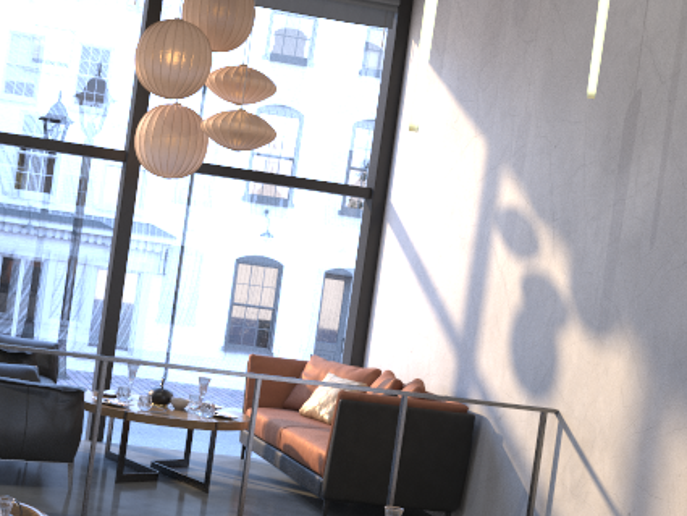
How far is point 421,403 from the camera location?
8.23m

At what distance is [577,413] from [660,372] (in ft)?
2.55

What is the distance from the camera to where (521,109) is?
27.6 ft

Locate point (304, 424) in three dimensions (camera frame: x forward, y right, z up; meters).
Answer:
(9.22, -0.25, -1.07)

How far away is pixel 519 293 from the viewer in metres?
8.09

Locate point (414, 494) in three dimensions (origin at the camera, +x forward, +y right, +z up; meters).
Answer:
(8.26, 0.40, -1.35)

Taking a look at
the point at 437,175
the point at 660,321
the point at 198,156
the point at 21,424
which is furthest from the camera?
the point at 437,175

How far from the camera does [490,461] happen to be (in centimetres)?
815

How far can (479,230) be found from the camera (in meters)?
8.76

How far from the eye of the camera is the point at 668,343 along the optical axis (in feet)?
21.5

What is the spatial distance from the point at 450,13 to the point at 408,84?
30.4 inches

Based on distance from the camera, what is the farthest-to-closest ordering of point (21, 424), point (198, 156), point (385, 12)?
point (385, 12)
point (198, 156)
point (21, 424)

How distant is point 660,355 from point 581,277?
36.3 inches

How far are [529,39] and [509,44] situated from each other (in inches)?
10.8

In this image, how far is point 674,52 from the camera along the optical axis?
684 centimetres

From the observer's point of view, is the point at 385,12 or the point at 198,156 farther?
the point at 385,12

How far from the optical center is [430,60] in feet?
32.7

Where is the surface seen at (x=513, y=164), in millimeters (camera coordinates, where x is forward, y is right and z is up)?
(8410, 977, 542)

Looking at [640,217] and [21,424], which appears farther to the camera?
[21,424]

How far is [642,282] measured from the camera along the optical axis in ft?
22.4

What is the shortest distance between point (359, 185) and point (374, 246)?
493 millimetres

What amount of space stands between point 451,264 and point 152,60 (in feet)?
7.47

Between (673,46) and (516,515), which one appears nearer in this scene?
(673,46)
